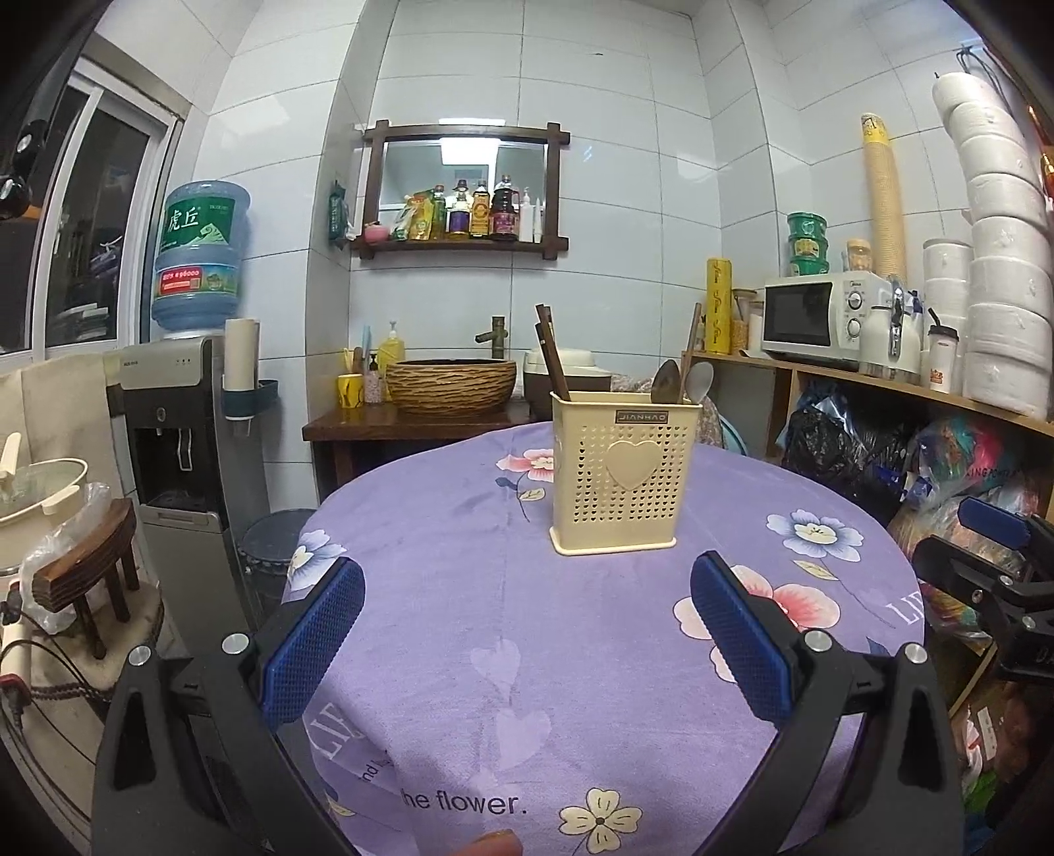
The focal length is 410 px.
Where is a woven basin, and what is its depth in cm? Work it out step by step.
Location: (419, 384)
Edges: (451, 359), (451, 413)
Apparent size = 413 − 359 = 54 px
True size ≈ 13.9 cm
Distance from the camera = focal length × true size ÷ apparent size = 410 × 13.9 ÷ 54 = 105.5 cm
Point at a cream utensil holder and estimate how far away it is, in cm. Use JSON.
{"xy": [620, 450], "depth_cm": 36.5}
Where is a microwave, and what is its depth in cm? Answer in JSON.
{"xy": [814, 316], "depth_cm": 89.5}
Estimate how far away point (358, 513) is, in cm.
45.6
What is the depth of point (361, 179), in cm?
116.9
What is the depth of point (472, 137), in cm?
118.6
